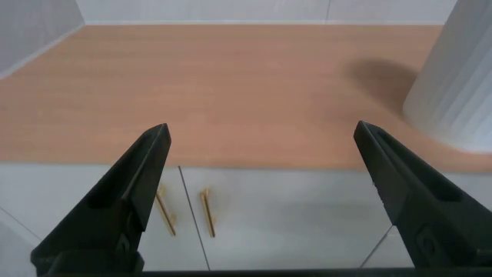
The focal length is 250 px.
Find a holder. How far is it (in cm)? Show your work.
Pixel: (453, 85)
Edge pixels: (447, 18), (447, 144)
Span in the image = 144 − 18 = 126 px
Real span ≈ 16.7 cm
Depth = focal length × real span ÷ span in the image = 250 × 16.7 ÷ 126 = 33.1 cm
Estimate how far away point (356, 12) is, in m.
0.753
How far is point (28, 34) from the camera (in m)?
0.617
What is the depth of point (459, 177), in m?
0.347
